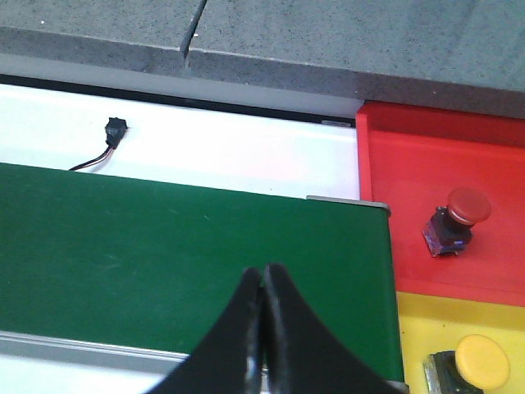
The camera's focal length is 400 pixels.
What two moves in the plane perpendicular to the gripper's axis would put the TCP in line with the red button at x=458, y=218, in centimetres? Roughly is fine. 18 centimetres to the right, 9 centimetres down.
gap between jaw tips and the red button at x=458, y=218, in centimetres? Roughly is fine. Roughly 31 centimetres.
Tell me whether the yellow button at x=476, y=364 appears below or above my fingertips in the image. Below.
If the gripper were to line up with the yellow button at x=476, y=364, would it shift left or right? Right.
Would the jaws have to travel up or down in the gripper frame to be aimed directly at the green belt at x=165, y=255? Down.
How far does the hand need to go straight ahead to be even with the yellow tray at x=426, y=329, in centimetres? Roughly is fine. Roughly 21 centimetres.
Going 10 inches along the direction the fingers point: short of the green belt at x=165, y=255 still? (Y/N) N.
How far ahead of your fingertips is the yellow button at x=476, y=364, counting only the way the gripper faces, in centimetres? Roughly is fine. Roughly 13 centimetres.
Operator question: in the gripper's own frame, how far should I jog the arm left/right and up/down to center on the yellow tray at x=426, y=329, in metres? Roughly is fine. 0.15 metres to the right, 0.18 metres down.
